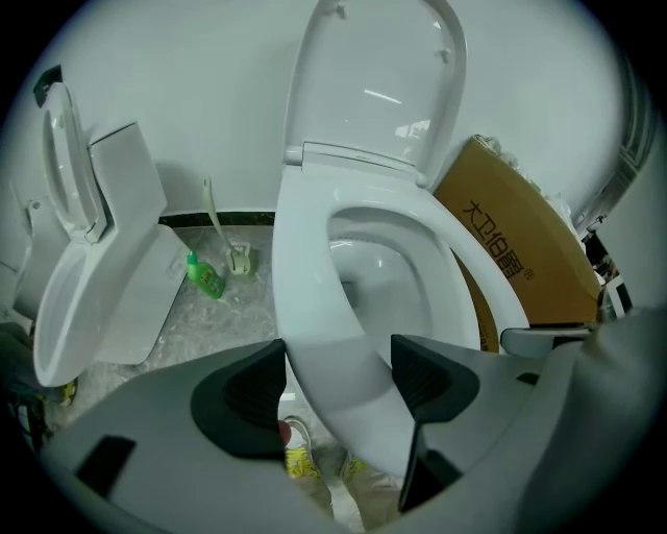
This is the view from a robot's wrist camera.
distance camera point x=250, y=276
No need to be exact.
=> 0.61 metres
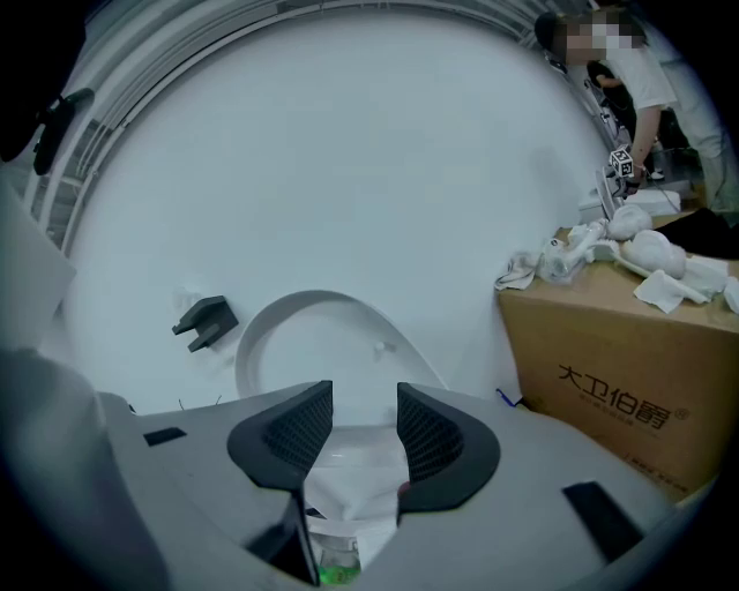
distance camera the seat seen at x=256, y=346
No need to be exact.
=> 0.30 metres
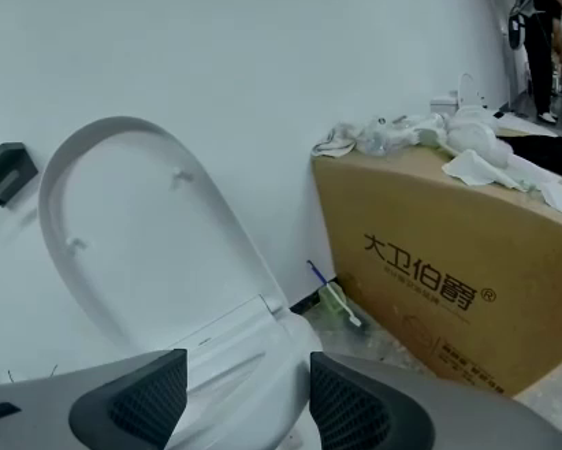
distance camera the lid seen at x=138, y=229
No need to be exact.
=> 0.35 metres
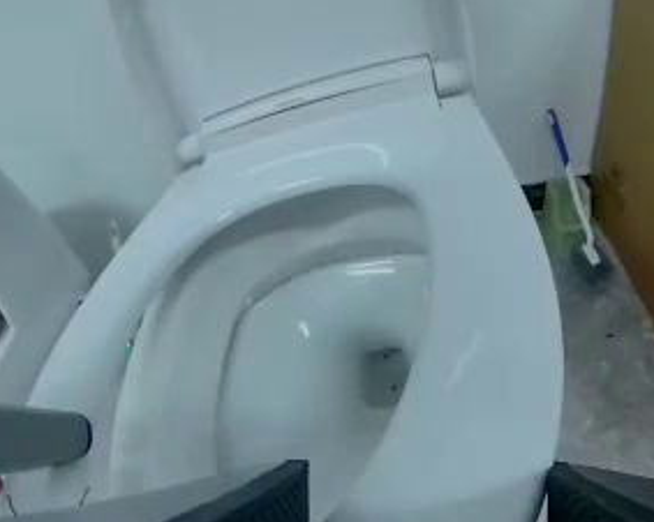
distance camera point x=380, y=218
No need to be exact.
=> 0.37 metres
